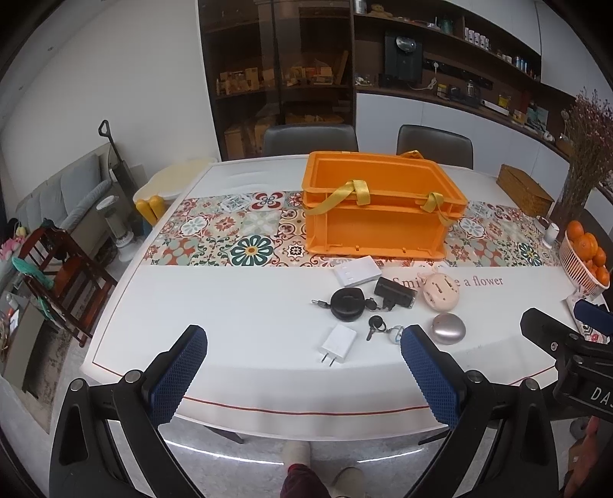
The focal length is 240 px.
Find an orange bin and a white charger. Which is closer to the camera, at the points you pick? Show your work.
Orange bin: pixel (390, 227), depth ~ 40.4 cm
White charger: pixel (341, 338), depth ~ 31.7 cm
Compare the depths: 31.7 < 40.4
Closer to the camera: white charger
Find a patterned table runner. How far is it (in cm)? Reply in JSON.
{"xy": [237, 229], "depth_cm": 54.2}
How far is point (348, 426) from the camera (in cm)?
24.5
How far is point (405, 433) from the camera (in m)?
0.23
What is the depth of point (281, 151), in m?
0.87
